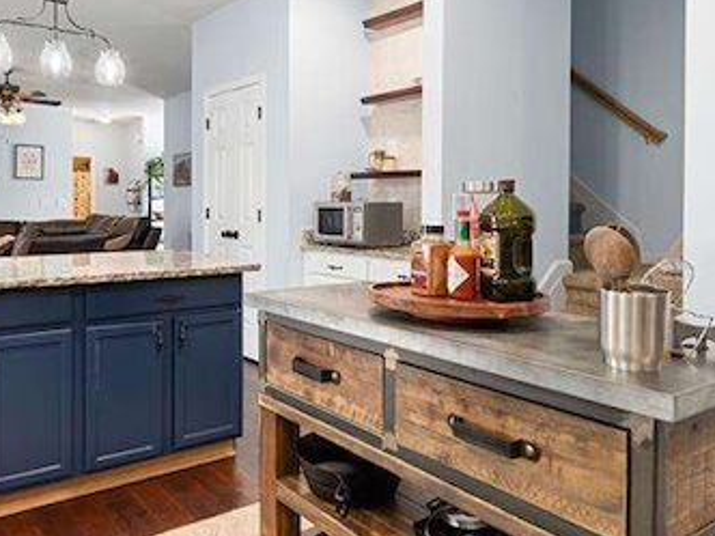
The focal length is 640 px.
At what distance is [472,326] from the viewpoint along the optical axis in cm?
143

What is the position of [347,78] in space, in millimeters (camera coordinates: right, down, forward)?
(-82, -1358, 4518)

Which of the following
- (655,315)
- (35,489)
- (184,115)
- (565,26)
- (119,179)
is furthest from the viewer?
(119,179)

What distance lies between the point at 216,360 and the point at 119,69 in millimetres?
1507

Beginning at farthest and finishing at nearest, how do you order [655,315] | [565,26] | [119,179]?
[119,179], [565,26], [655,315]

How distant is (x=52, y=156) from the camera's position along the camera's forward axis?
9.20 meters

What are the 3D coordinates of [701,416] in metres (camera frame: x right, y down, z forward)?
(0.52, 0.22, 1.13)

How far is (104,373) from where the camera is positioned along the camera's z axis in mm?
2543

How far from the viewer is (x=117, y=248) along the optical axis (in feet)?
18.5

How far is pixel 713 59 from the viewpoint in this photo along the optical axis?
2166 millimetres

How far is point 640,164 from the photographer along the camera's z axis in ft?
13.3

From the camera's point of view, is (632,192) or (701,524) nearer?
(701,524)

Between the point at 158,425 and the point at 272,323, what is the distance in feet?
4.21

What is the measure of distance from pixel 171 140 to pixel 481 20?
6.00m

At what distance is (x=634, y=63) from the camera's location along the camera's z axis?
3.99m

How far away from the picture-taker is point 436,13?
3042 millimetres

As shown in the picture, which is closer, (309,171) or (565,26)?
(565,26)

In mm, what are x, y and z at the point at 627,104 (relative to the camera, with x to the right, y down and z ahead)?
(1561, -985, 4034)

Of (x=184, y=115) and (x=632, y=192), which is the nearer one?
(x=632, y=192)

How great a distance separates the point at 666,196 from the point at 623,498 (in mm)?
3278

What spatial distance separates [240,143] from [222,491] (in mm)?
2794

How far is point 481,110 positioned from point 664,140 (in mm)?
1313

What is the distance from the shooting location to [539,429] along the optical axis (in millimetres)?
1188
